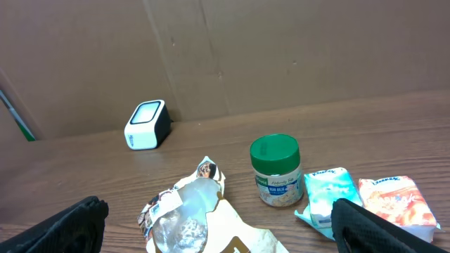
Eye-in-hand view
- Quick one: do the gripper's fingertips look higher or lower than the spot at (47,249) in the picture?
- Higher.
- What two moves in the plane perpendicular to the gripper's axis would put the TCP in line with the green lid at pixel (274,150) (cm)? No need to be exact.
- Right: 7 centimetres / down: 8 centimetres.
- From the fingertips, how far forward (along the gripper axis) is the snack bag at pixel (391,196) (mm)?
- 111 millimetres.
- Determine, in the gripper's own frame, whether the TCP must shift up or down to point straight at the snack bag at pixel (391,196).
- Down.
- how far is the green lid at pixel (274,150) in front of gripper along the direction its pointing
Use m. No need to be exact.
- 0.19 metres.
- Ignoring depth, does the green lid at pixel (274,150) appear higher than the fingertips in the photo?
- Yes.
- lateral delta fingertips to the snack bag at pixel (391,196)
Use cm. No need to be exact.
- Right: 17 centimetres.
